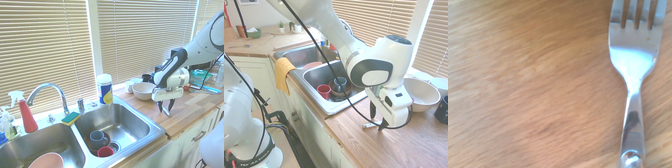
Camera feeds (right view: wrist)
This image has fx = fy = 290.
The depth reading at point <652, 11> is 169 mm.
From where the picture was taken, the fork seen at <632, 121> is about 158 mm away.
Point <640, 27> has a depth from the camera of 166 mm.
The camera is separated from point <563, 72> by 167 mm.
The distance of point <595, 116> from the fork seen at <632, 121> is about 21 mm.
